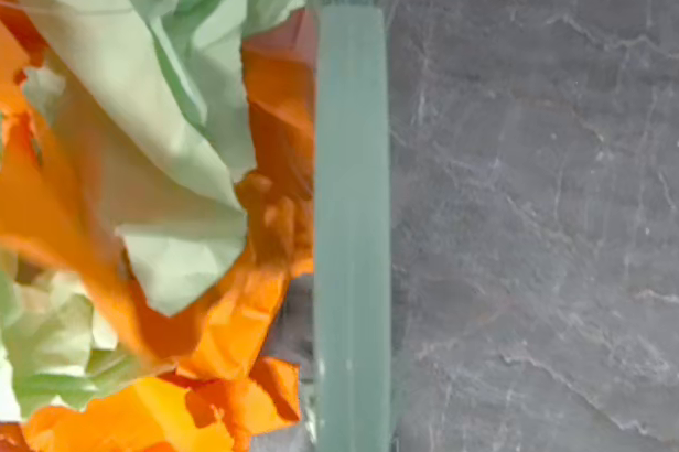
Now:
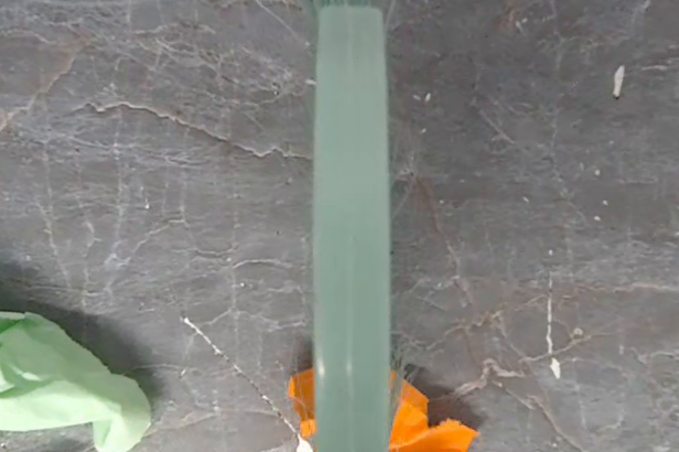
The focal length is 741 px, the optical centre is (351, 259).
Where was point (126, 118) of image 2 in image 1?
[525, 372]
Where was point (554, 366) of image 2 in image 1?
out of view
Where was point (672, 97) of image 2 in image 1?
out of view
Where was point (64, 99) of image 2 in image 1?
[481, 345]
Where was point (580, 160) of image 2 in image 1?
out of view
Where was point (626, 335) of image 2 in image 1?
out of view
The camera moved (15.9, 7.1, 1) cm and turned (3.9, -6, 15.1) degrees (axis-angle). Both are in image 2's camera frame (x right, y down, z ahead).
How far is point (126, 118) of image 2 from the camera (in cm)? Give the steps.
In image 1: (525, 372)
Lens distortion: small, but non-square pixels can throw off triangulation
Estimated depth ≈ 22.3 cm
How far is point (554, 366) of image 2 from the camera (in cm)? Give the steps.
In image 1: out of view, so can't triangulate
Estimated depth ≈ 24.5 cm
